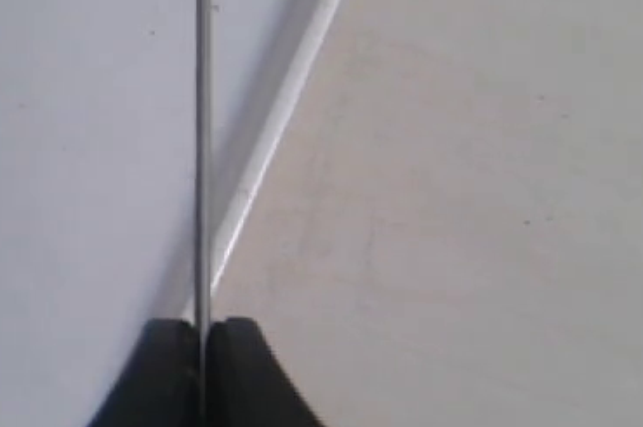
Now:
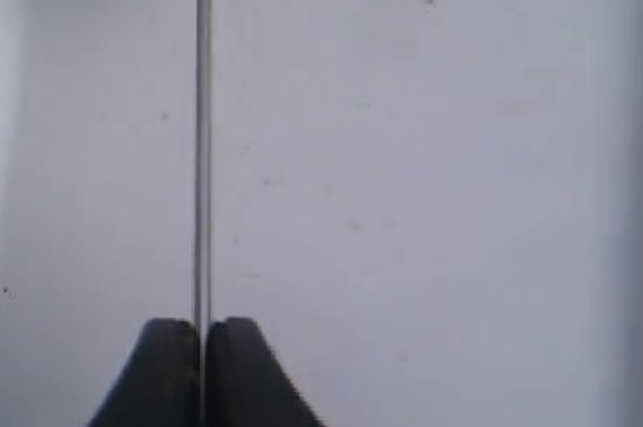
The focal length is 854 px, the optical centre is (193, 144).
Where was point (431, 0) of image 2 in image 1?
[150, 36]
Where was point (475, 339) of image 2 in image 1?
[99, 234]
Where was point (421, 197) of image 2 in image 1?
[102, 147]
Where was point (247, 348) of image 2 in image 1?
on the gripper
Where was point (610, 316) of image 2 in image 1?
[169, 240]
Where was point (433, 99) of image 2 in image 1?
[129, 93]
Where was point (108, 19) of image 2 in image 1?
out of view
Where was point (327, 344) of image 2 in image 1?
[18, 216]
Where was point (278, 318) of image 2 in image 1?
out of view
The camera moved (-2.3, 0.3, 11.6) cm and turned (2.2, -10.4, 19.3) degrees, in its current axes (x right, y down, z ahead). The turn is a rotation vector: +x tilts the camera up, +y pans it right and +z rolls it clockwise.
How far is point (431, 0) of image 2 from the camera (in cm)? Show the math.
Same point in image 1: (150, 36)
Lens distortion: small
Without the rotation = (150, 36) rotated by (-2.2, 10.4, -19.3) degrees = (275, 63)
Shift in x = 275 - 431 = -156 px
Pixels from centre = 275 - 193 = 82 px
Depth = (focal length × move right - pixels from centre × move ahead) / shift = (854 × (-2.3) - 82 × 11.6) / (-156) = (-1964.2 - 951.2) / (-156) = -2915.4 / (-156) = 18.7 cm
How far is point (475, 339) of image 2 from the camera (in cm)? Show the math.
Same point in image 1: (99, 234)
Lens distortion: small
Without the rotation = (99, 234) rotated by (-2.2, 10.4, -19.3) degrees = (292, 267)
Shift in x = 292 - 475 = -183 px
Pixels from centre = 292 - 193 = 99 px
Depth = (focal length × move right - pixels from centre × move ahead) / shift = (854 × (-2.3) - 99 × 11.6) / (-183) = (-1964.2 - 1148.4) / (-183) = -3112.6 / (-183) = 17.0 cm
